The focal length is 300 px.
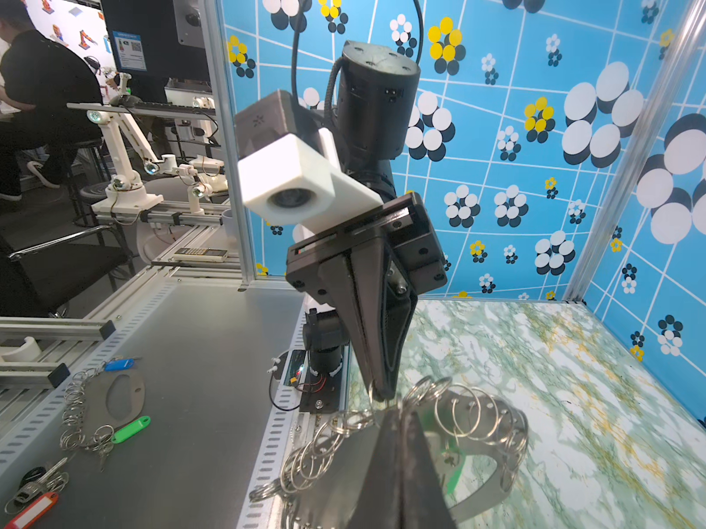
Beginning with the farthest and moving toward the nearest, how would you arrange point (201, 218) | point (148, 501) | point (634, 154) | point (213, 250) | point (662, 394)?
point (201, 218), point (213, 250), point (634, 154), point (662, 394), point (148, 501)

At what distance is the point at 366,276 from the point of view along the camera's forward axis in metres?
0.176

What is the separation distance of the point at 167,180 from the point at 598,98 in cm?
169.0

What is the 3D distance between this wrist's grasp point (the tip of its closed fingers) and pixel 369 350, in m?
0.068

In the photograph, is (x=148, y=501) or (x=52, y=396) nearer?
(x=148, y=501)

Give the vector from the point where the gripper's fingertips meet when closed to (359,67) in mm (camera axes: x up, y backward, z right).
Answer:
(175, -107, -8)

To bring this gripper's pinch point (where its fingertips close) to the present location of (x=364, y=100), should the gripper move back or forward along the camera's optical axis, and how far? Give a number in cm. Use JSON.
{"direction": "forward", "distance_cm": 11.5}

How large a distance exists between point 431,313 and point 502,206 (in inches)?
13.67

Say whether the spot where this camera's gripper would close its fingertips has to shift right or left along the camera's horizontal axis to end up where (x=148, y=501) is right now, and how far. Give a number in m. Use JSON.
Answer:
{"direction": "left", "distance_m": 0.284}

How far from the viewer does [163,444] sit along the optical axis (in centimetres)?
52.0

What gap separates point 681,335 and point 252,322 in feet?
3.263

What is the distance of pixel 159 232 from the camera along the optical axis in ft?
3.973

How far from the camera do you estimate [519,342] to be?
0.699 meters

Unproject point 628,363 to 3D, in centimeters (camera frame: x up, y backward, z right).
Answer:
(-22.8, -63.8, 67.0)

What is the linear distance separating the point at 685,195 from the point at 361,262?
0.877m

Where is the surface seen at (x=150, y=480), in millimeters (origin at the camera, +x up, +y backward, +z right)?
(-285, -478, -281)

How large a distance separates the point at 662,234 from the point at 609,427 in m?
0.474

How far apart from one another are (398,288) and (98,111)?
1266 millimetres

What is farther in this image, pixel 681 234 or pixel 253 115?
pixel 681 234

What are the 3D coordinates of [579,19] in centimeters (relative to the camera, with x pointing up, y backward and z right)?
(51.4, -57.9, 50.0)

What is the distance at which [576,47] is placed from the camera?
604 millimetres

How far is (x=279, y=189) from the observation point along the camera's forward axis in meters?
0.130

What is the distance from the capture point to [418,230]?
193 millimetres

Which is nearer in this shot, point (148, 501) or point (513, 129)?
point (148, 501)

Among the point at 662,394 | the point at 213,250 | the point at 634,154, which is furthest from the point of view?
the point at 213,250

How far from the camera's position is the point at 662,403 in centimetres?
54.7

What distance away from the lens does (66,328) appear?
70.1 cm
